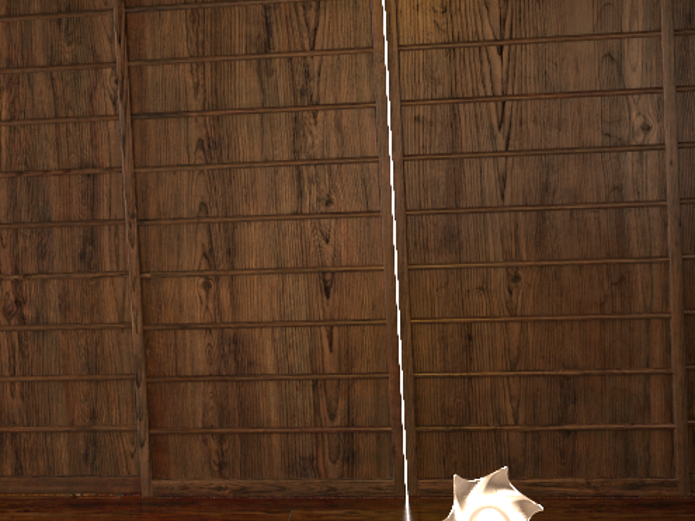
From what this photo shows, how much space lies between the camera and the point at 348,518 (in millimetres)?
4339

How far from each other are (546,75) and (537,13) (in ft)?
0.70

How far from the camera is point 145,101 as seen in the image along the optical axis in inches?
174

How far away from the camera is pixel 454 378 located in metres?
4.49

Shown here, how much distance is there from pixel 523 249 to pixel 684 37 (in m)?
0.90

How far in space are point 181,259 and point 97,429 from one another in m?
0.72

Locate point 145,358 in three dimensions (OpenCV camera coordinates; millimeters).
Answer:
(-737, 358, 4536)

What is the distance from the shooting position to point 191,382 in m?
4.55

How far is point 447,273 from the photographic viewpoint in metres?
4.44

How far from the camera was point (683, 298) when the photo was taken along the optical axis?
4.39 metres

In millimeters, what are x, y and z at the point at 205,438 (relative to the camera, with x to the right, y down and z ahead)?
(-519, 648, 4581)

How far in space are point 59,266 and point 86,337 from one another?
0.28 m

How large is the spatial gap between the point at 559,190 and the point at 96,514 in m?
1.98

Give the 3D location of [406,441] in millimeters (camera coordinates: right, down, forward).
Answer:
(203, 636, 4517)

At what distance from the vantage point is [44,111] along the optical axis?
4483 millimetres

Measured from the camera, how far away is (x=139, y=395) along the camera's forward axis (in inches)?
179

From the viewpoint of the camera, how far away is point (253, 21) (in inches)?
171

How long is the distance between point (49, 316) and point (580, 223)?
6.39 feet
